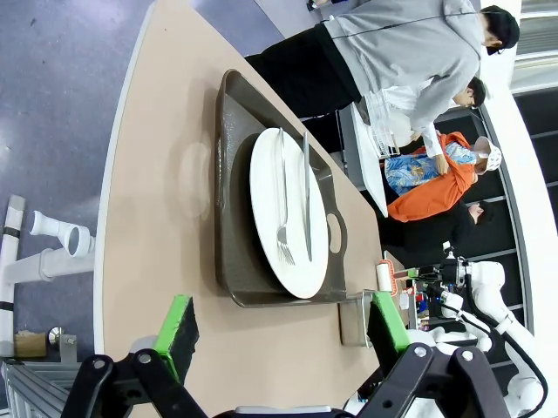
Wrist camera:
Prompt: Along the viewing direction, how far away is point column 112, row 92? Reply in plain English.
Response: Point column 112, row 92 sits about 109.3 cm away.

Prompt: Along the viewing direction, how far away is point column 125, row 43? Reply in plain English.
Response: Point column 125, row 43 sits about 116.6 cm away.

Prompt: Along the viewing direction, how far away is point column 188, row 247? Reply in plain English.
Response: Point column 188, row 247 sits about 28.9 cm away.

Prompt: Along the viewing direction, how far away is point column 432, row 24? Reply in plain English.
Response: Point column 432, row 24 sits about 86.4 cm away.

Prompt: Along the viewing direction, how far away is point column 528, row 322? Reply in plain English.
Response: Point column 528, row 322 sits about 350.9 cm away.

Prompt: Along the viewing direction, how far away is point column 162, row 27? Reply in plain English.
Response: Point column 162, row 27 sits about 29.9 cm away.

